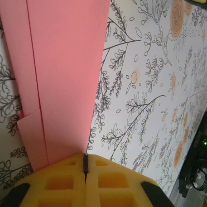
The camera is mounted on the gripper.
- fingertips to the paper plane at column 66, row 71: 50 millimeters
